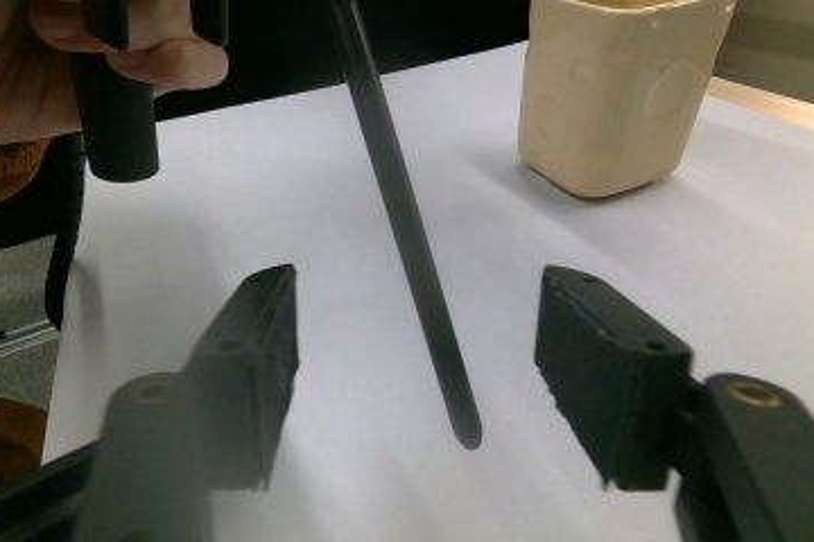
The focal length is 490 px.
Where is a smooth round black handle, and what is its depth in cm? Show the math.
Position in the image: (116, 109)
Edges: (109, 67), (128, 181)
Size in the image = sqrt((128 - 109)^2 + (181 - 67)^2) = 116 px
Real size ≈ 3.9 cm
Distance from the camera = focal length * real size / size in the image = 490 * 3.9 / 116 = 16.5 cm
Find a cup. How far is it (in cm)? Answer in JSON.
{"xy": [620, 59], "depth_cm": 24.3}
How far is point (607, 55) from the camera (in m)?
0.244
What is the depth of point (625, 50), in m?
0.241
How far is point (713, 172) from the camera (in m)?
0.315
